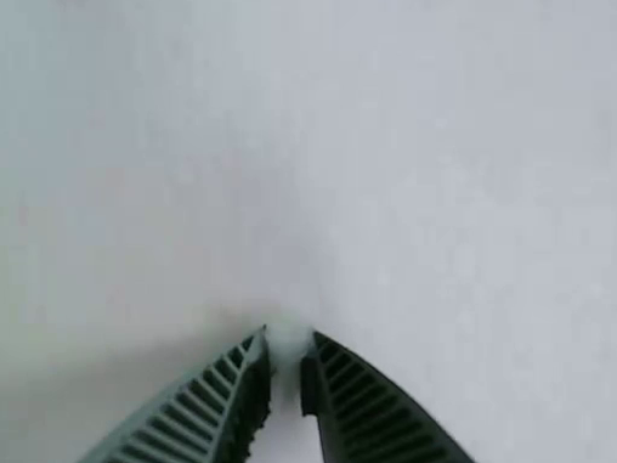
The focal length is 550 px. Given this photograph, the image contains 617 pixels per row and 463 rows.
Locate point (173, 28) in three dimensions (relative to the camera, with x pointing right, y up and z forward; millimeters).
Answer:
(-35, 53, 145)

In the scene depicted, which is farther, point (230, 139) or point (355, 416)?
point (230, 139)

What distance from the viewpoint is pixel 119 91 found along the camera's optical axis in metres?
0.143

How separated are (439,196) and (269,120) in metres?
0.051

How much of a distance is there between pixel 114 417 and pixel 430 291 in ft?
0.301

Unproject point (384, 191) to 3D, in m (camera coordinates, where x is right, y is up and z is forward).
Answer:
(0.021, 0.011, 0.151)

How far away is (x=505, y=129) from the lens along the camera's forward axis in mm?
155

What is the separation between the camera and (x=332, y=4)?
0.493 feet

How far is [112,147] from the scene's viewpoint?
143 millimetres

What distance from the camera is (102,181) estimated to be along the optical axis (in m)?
0.143

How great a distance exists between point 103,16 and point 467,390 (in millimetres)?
140

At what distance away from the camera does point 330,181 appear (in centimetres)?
15.0

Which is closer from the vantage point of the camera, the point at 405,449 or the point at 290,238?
the point at 405,449

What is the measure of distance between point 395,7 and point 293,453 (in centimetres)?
12.4

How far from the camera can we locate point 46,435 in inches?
5.59

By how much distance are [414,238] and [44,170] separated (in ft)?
0.328

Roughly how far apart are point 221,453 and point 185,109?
89 millimetres

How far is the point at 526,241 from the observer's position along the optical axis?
15.6 cm

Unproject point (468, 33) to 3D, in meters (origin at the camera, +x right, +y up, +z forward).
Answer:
(0.044, 0.055, 0.154)

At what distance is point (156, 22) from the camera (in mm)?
145

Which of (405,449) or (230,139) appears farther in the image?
(230,139)
